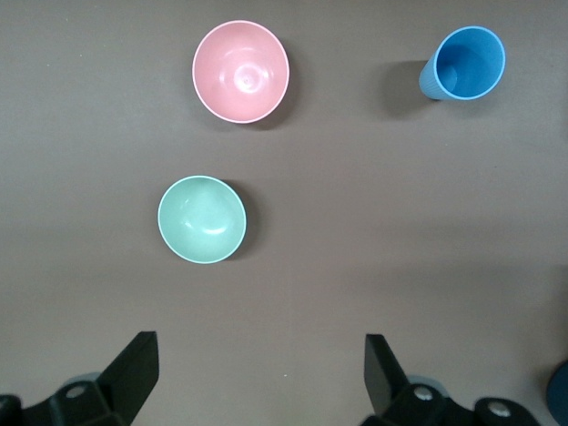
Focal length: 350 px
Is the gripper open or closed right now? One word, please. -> Open
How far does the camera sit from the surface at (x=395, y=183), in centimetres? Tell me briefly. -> Close to 54.9 centimeters.
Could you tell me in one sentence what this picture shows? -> Two bowls, one pink and one mint green, and a blue cup sit on a plain grey surface, with black gripper fingers at the bottom and part of a dark blue object at the right edge.
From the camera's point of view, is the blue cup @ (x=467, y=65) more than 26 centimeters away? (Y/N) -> Y.
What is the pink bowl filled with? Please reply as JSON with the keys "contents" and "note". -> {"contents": null, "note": "The pink bowl isn't filled with anything; it is empty, with only a light reflection inside."}
